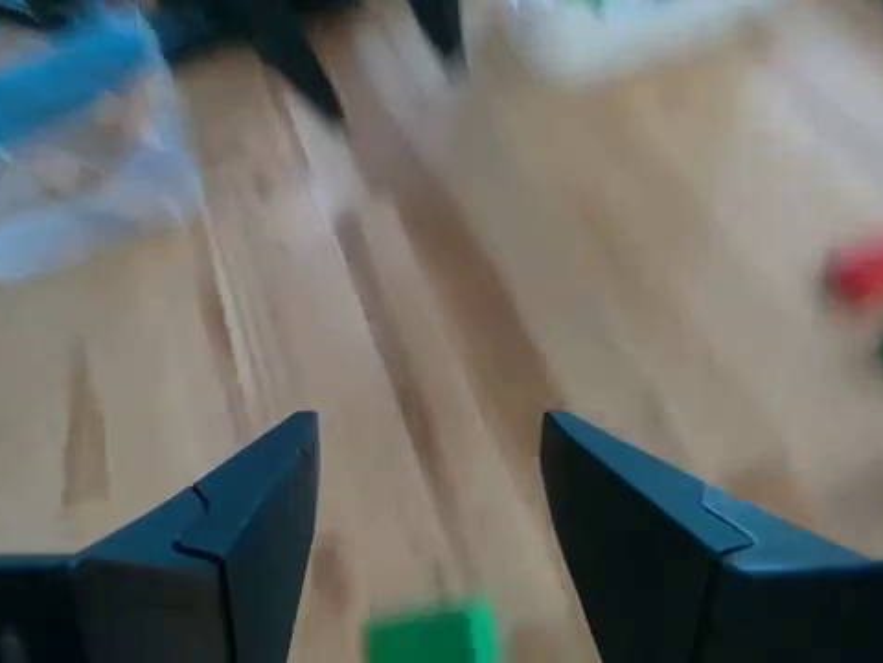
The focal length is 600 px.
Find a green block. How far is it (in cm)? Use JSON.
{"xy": [449, 634], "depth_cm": 27.3}
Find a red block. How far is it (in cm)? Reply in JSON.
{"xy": [878, 269], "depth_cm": 30.9}
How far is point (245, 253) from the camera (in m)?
0.419
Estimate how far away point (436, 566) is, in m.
0.304
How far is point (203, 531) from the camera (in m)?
0.063
